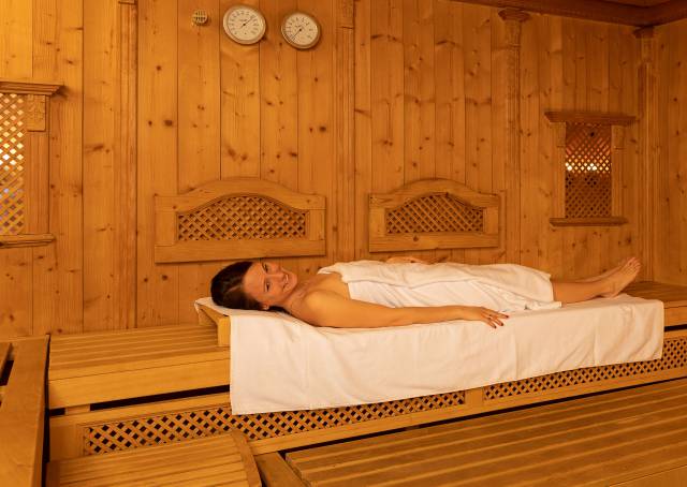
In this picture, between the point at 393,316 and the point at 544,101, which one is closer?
the point at 393,316

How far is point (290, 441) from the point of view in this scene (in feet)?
7.55

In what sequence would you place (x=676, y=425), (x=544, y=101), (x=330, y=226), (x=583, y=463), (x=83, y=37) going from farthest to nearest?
1. (x=544, y=101)
2. (x=330, y=226)
3. (x=83, y=37)
4. (x=676, y=425)
5. (x=583, y=463)

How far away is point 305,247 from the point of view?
338 centimetres

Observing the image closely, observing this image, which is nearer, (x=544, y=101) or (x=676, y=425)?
(x=676, y=425)

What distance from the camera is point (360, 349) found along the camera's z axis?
234 centimetres

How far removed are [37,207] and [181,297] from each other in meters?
0.81

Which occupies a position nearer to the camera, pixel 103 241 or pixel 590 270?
pixel 103 241

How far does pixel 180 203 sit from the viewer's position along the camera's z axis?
309cm

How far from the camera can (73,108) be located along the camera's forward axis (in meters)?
2.89

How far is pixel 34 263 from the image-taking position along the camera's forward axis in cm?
284

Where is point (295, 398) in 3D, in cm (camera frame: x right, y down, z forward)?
(-18, 58, 226)

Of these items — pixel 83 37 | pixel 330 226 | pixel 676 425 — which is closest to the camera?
pixel 676 425

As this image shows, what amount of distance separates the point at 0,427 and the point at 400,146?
2.67 m

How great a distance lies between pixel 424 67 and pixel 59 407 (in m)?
2.81

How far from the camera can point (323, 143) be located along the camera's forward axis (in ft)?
11.3

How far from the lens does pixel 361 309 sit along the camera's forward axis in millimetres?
2475

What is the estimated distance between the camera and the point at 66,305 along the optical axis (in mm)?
2900

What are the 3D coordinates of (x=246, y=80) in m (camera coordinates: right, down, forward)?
(-0.53, -0.88, 3.26)

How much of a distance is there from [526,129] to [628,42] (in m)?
1.19

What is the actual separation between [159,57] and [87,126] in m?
0.51

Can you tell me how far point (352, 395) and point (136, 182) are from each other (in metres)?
1.56

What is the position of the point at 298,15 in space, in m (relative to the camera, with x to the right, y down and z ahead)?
(-0.25, -1.27, 3.33)
